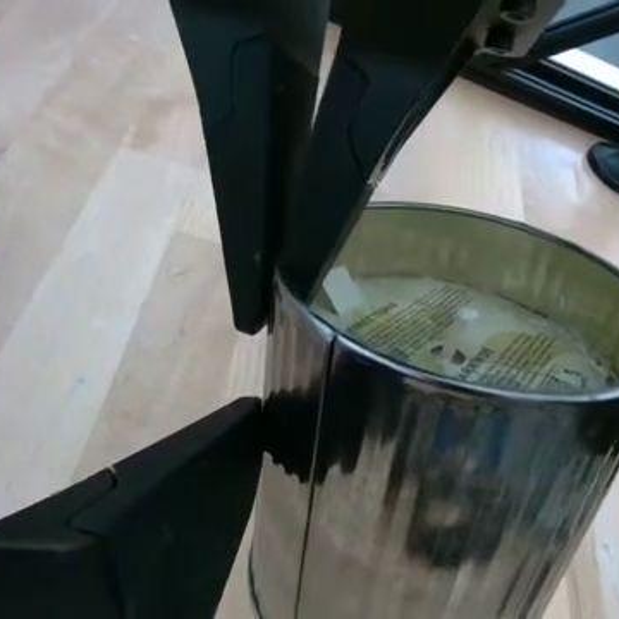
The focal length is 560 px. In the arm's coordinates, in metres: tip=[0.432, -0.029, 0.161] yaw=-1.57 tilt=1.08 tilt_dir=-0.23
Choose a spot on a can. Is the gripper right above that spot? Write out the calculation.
Can: at (446, 456)
Going straight down, the gripper lands at: (263, 594)
Offset right in the image ≈ -0.011 m, after correcting for the viewing angle (in raw pixels, the point is right of the landing spot)
Offset up in the image ≈ -0.019 m, after correcting for the viewing angle (in raw pixels, the point is above the landing spot)
Image right, in the arm's axes = (cos(yaw), sin(yaw)) = (cos(-1.57), sin(-1.57)) = (0.001, -1.000)
Image up, in the arm's axes = (-sin(yaw), cos(yaw)) = (1.000, 0.001)
Move = offset right · image right + offset up · image up = -0.011 · (0.001, -1.000) + (-0.019) · (1.000, 0.001) = (-0.019, 0.011) m
Target = tip + move = (0.432, -0.029) + (-0.019, 0.011) = (0.413, -0.018) m
Distance to move = √((-0.019)² + 0.011²) = 0.022 m
Lined up (within 0.02 m)? 0.022 ≥ 0.02, so no
